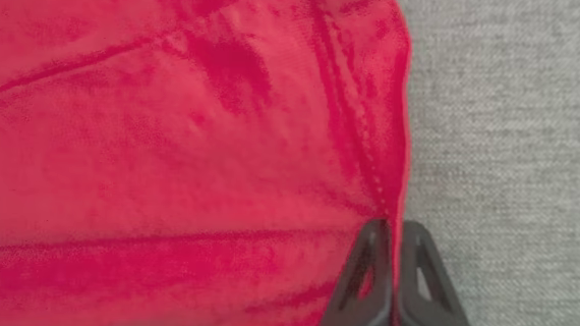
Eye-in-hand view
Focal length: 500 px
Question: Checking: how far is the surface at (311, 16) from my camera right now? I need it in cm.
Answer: 11.2cm

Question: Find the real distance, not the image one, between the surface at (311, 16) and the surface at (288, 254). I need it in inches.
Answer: 2.1in

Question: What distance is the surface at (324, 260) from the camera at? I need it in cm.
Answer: 10.8cm

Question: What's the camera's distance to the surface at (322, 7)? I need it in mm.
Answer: 111mm

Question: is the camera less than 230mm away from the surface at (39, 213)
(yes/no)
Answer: yes

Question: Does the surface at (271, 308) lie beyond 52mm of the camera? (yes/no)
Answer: yes

